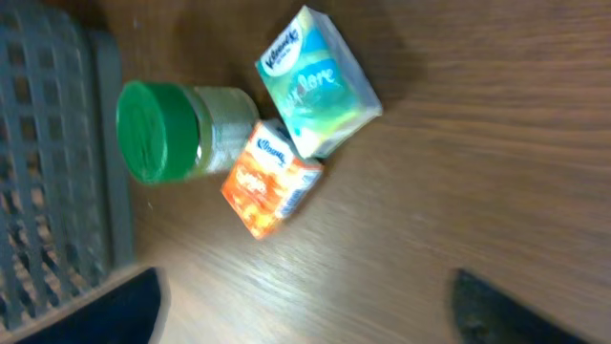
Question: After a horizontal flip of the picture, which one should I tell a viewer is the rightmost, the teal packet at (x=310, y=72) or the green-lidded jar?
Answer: the green-lidded jar

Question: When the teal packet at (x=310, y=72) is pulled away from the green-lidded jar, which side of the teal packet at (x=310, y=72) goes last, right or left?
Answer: left

